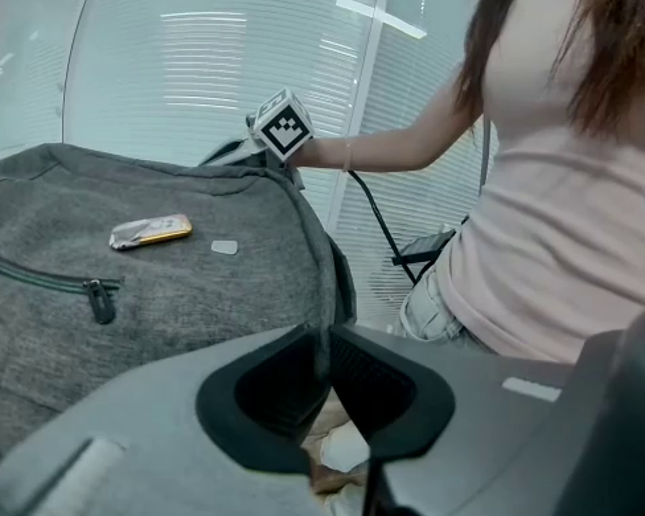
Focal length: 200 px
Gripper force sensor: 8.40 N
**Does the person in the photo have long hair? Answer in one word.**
Yes

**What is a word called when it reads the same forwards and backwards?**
A word that reads the same in both directions is called a palindrome.

**Compare the surface at [313, 127] with the dark grey backpack at [161, 291]: which one is closer to the camera? Reply in plain English.**
The nearer one is the dark grey backpack at [161, 291].

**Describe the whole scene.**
A grey backpack with a small packaged item resting on it sits in front of a robot gripper. A person in a pale pink top stands to the right, with one arm reaching behind the bag near a cube that has a black-and-white marker on it. Glass panels with blinds fill the background.

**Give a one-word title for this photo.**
Workspace

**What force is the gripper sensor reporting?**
The gripper sensor is reporting 8.40 N.

